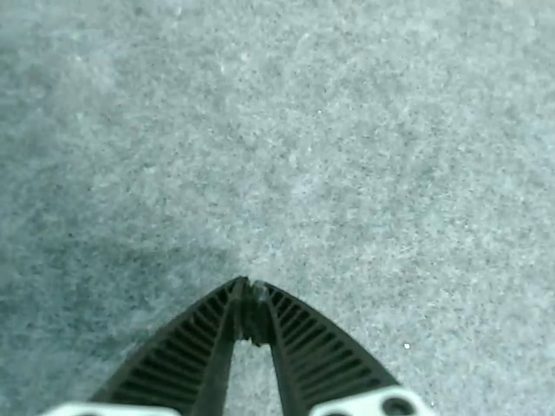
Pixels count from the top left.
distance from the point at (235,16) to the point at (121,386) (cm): 14.7
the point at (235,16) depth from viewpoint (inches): 6.6
